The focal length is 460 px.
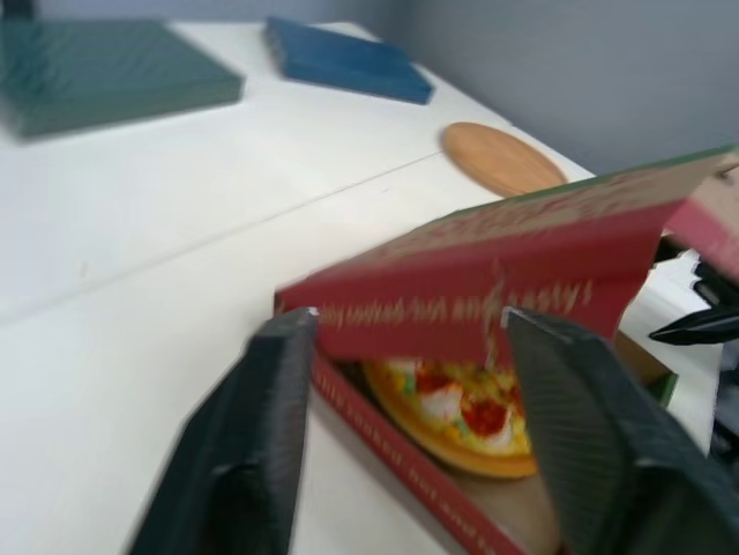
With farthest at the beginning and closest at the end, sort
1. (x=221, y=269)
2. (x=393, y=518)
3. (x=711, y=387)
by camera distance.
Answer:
(x=711, y=387) > (x=221, y=269) > (x=393, y=518)

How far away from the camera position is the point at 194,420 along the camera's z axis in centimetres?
6.7

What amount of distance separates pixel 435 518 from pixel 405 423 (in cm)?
5.2

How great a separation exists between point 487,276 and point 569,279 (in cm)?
3.2

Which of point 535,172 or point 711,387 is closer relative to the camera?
point 711,387

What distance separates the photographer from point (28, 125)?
13.77 inches

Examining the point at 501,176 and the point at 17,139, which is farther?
the point at 501,176

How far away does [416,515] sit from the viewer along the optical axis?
9.71 inches

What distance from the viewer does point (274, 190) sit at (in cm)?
41.4

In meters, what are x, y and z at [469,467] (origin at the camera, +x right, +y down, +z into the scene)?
(0.056, 0.107, 0.257)

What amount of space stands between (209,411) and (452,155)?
0.567m

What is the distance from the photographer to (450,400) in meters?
0.268

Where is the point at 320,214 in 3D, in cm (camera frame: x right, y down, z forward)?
(-4.6, -5.8, 41.1)

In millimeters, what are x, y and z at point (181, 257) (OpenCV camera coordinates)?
(-134, -15, 321)

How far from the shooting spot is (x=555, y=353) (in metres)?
0.077

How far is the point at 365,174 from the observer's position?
487 mm

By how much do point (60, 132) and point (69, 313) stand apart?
198 millimetres

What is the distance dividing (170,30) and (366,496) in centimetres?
53.7

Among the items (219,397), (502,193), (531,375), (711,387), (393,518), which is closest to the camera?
(219,397)

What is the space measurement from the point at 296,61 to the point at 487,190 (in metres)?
0.293

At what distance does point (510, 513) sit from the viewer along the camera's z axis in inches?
10.56

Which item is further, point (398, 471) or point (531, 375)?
point (398, 471)

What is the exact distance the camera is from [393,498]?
0.249m
